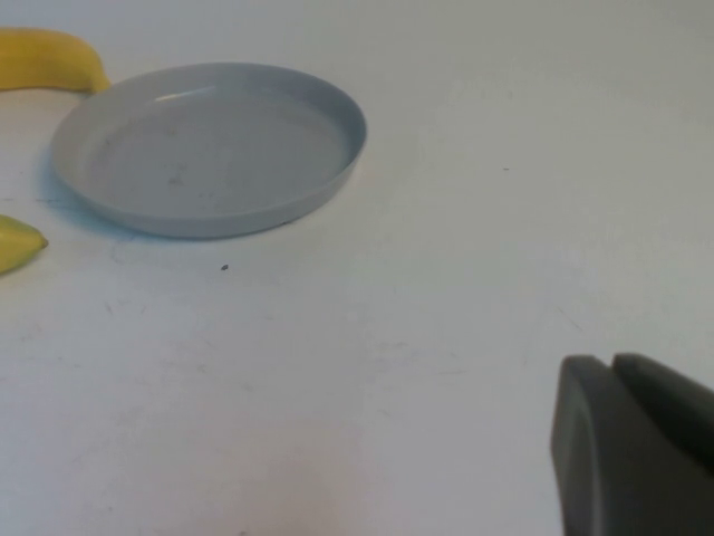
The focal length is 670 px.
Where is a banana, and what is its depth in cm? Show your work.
Pixel: (38, 58)
Edge pixels: (54, 87), (55, 32)
Apparent size = √((55 − 54)² + (87 − 32)²) = 55 px
True size ≈ 3.9 cm
Depth = focal length × true size ÷ apparent size = 670 × 3.9 ÷ 55 = 47.5 cm
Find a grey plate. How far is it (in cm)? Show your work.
Pixel: (209, 150)
Edge pixels: (52, 150), (360, 150)
Apparent size = 360 − 52 = 308 px
True size ≈ 18.7 cm
Depth = focal length × true size ÷ apparent size = 670 × 18.7 ÷ 308 = 40.7 cm
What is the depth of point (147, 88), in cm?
47.9
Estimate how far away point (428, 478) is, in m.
0.268
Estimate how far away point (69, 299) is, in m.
0.340
